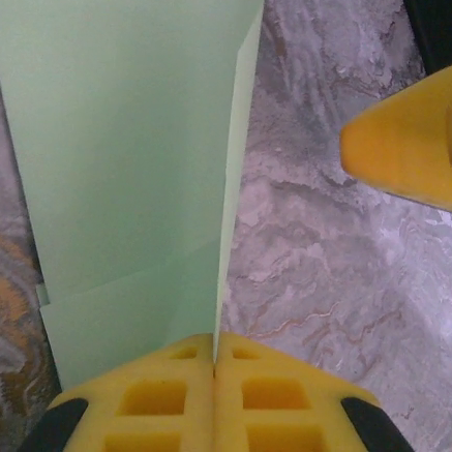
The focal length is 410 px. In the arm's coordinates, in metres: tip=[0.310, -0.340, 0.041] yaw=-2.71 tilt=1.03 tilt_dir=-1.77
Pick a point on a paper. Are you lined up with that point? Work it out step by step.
Paper: at (125, 53)
Going straight down, the gripper lands at: (149, 353)
Error right in the picture ≈ -0.020 m
Error up in the picture ≈ 0.081 m
Picture right, in the arm's axes = (cos(yaw), sin(yaw)) = (cos(-2.71), sin(-2.71)) = (-0.908, -0.418)
Picture up, in the arm's axes = (-sin(yaw), cos(yaw)) = (0.418, -0.908)
Move = error right × picture right + error up × picture up = -0.020 × (-0.908, -0.418) + 0.081 × (0.418, -0.908) = (0.052, -0.065) m
New position = tip + move = (0.310, -0.340) + (0.052, -0.065) = (0.362, -0.405) m
Distance to move = √(0.052² + (-0.065)²) = 0.083 m
Lined up (within 0.02 m)? 0.083 ≥ 0.02, so no
